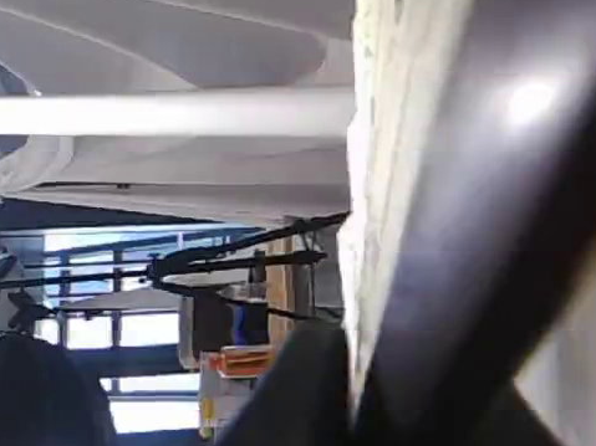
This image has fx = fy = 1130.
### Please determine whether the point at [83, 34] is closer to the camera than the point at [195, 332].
Yep

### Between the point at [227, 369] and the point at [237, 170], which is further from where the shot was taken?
The point at [227, 369]

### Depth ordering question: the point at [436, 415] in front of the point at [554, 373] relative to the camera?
Yep

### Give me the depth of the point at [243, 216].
3.27 meters

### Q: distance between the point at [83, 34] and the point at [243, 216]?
1.04 meters

